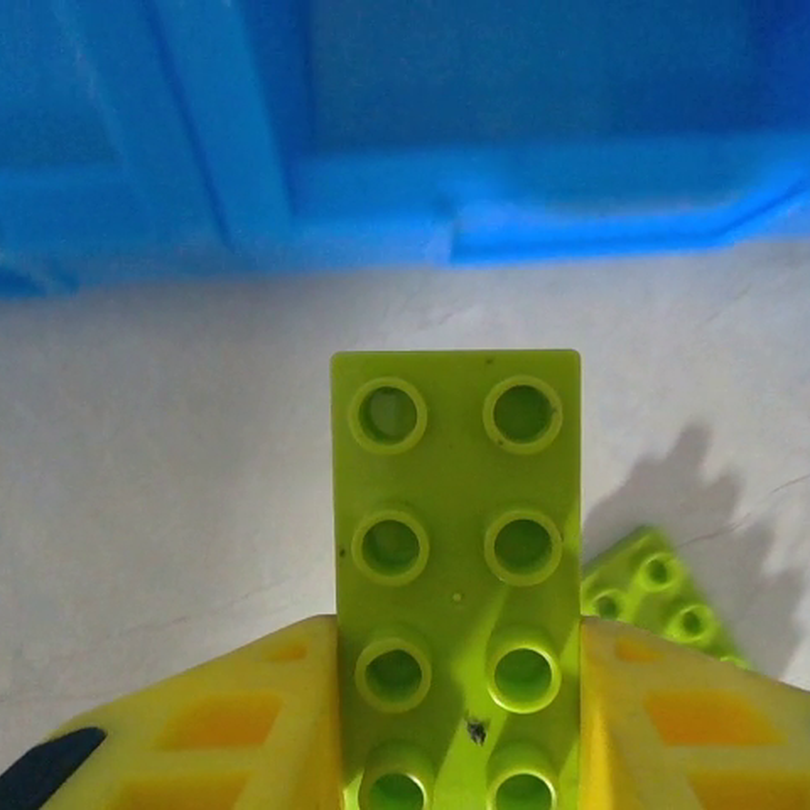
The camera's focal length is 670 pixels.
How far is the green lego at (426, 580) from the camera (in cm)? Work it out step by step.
Actual span ≈ 3.0 cm
Endpoints: (336, 580), (579, 580)
Span in the image = 579 - 336 = 243 px
Distance from the camera = focal length · actual span / span in the image = 670 · 3.0 / 243 = 8.3 cm
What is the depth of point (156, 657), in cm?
17.0
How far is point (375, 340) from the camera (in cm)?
17.8
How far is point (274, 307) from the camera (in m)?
0.176
